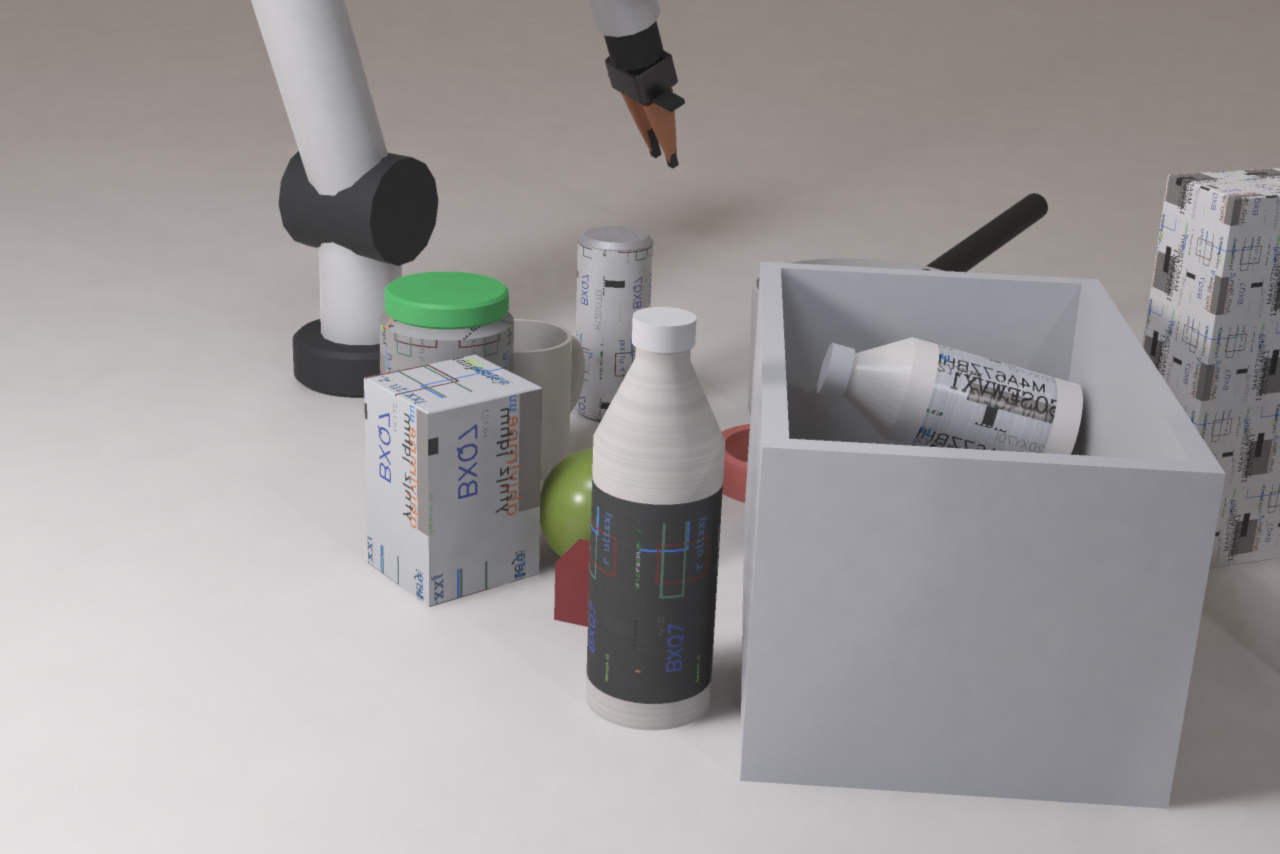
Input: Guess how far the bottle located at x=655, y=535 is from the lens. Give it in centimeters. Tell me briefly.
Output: Roughly 82.4 cm from the viewpoint.
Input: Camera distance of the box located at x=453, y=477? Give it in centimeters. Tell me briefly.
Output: I'd say 95.8 cm.
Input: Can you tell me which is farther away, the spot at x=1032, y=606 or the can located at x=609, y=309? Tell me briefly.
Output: The can located at x=609, y=309 lies farther out.
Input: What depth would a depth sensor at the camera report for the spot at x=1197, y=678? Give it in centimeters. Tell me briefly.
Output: It's about 93.3 cm away.
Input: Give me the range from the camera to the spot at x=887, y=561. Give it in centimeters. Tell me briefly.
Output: 77.8 cm or so.
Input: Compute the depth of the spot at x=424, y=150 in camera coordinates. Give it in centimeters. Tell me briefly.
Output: Somewhere near 207.0 cm.
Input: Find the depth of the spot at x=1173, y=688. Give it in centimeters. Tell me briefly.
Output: 79.1 cm from the camera.
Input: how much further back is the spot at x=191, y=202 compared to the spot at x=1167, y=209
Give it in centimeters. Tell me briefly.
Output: 77.9 cm.
